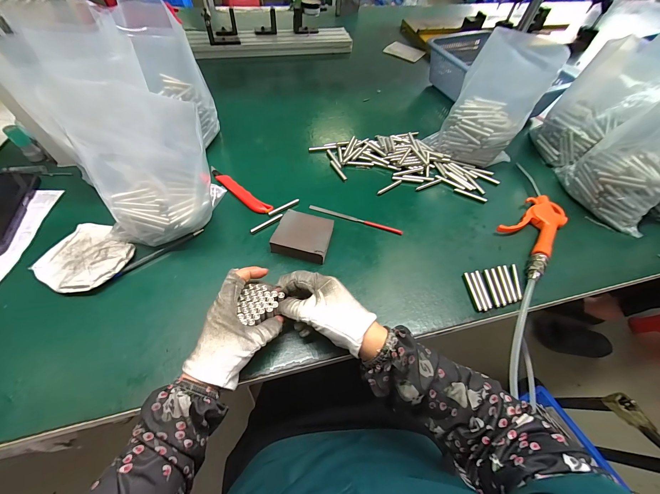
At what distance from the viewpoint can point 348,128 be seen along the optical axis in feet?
2.069

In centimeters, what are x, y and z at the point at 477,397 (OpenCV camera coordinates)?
(14.5, 14.9, 27.6)

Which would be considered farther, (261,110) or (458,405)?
(261,110)

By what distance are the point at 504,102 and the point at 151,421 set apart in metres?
0.745

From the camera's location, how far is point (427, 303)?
0.392m

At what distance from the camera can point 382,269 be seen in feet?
1.378

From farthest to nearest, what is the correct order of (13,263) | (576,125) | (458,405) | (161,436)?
(576,125), (13,263), (458,405), (161,436)

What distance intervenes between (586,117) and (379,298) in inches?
22.47

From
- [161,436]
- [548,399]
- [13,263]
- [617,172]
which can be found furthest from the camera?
[548,399]

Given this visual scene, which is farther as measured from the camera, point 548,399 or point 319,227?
point 548,399

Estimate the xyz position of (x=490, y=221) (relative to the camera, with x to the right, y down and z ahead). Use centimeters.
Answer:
(28.3, -4.5, 49.2)

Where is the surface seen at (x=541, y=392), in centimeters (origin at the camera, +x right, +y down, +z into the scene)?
(67.8, 46.6, 89.6)

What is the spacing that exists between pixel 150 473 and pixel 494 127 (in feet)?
2.161

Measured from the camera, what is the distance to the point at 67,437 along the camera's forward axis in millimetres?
622

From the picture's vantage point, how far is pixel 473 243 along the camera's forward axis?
0.459m

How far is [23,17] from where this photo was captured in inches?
24.41

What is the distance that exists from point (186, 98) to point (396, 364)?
1.791 feet

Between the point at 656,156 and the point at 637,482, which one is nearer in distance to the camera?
the point at 656,156

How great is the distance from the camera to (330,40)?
0.874 meters

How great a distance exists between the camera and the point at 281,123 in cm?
61.0

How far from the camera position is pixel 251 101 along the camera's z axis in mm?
674

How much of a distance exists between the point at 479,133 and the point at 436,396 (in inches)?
18.23

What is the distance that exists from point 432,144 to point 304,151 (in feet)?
0.910
